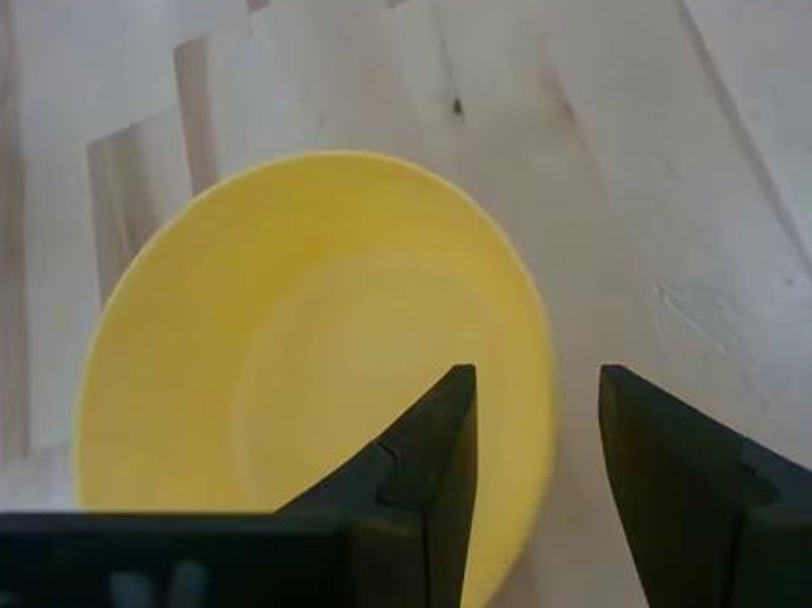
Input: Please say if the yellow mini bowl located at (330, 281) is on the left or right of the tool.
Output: left
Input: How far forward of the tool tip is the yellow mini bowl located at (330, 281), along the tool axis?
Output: roughly 7.3 cm
